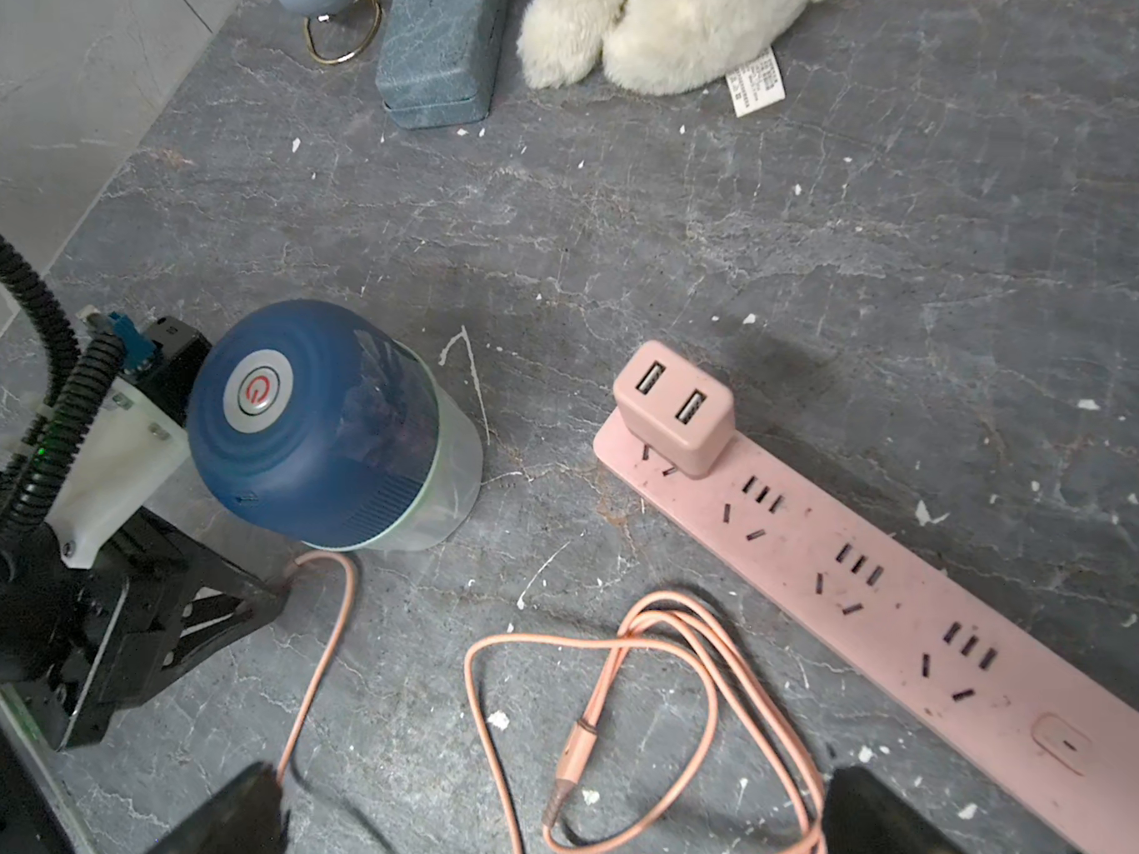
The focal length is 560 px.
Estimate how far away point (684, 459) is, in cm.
20.8
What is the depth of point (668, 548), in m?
0.261
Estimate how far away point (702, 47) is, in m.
0.280
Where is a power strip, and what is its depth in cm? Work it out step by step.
Pixel: (1090, 766)
Opposite edges: (868, 677), (943, 574)
Apparent span = sqrt((943 - 868)**2 + (677 - 574)**2) = 127 px
True span ~ 4.5 cm
Distance from the camera = focal length * true span / apparent span = 560 * 4.5 / 127 = 19.8 cm
